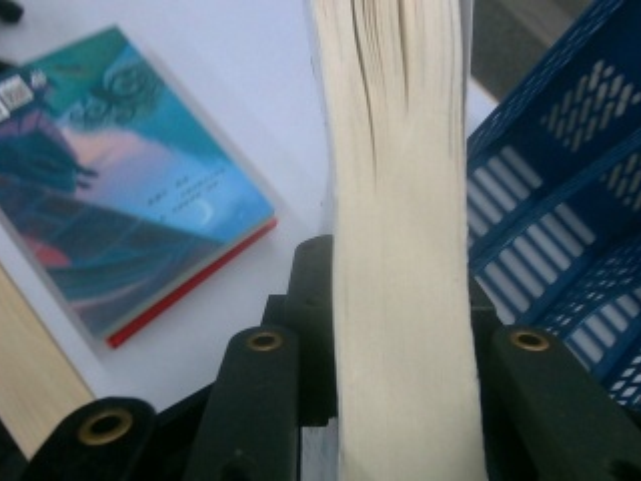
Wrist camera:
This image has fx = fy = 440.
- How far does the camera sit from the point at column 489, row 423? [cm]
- 7.2 centimeters
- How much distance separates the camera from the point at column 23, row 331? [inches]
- 14.4 inches
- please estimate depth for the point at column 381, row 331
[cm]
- 7.2 centimeters
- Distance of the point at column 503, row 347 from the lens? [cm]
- 7.0 centimeters
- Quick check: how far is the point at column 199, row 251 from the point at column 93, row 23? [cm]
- 30.0 centimeters
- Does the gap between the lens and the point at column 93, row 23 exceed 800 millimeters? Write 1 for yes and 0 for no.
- 0
